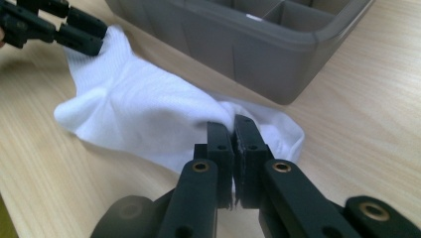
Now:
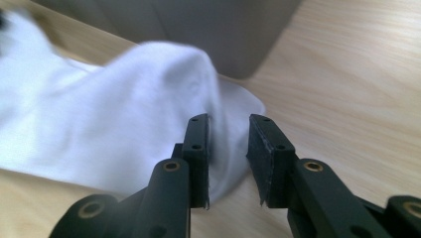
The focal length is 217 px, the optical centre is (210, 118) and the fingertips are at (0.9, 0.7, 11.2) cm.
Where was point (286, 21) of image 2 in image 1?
[321, 67]
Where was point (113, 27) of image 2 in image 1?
[188, 49]
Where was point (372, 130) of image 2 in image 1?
[374, 156]
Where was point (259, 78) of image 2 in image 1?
[296, 107]
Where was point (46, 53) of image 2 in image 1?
[127, 55]
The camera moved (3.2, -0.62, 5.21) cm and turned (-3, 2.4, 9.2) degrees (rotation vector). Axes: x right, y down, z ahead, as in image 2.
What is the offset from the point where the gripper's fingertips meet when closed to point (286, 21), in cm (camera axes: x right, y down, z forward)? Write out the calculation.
Same point in image 1: (321, 67)
Lens distortion: small
Corrected for the turn = (321, 67) rotated by (3, -2.4, -9.2) degrees = (301, 40)
Parallax in y = 40 − 21 = 19 px
Pixels from centre = 40 − 118 = -78 px
Depth = (focal length × move down − pixels from centre × move ahead) ÷ parallax = (217 × (-0.62) − (-78) × 5.21) ÷ 19 = (-134.54 − (-406.38)) ÷ 19 = 271.84 ÷ 19 = 14.3 cm
Right of the camera = (x − centre x) × depth ÷ focal length = (286 − 210) × 14.3 ÷ 217 = 5.0 cm
Down from the camera = (y − centre y) × depth ÷ focal length = (21 − 118) × 14.3 ÷ 217 = -6.4 cm
Offset = (right, down, depth) − fingertips = (5.0, -6.4, 14.3) − (0.9, 0.7, 11.2) = (4.1, -7.1, 3.1) cm
Between the fingers? no
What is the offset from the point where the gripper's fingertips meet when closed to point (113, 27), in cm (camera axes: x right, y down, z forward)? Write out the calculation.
Same point in image 1: (188, 49)
Lens distortion: small
Corrected for the turn = (188, 49) rotated by (3, -2.4, -9.2) degrees = (166, 41)
Parallax in x = 166 − 113 = 53 px
Pixels from centre = 166 − 210 = -44 px
Depth = (focal length × move right − pixels from centre × move ahead) ÷ parallax = (217 × 3.2 − (-44) × 5.21) ÷ 53 = (694.4 − (-229.24)) ÷ 53 = 923.64 ÷ 53 = 17.4 cm
Right of the camera = (x − centre x) × depth ÷ focal length = (113 − 210) × 17.4 ÷ 217 = -7.8 cm
Down from the camera = (y − centre y) × depth ÷ focal length = (27 − 118) × 17.4 ÷ 217 = -7.3 cm
Offset = (right, down, depth) − fingertips = (-7.8, -7.3, 17.4) − (0.9, 0.7, 11.2) = (-8.7, -8.0, 6.2) cm
Between the fingers? no
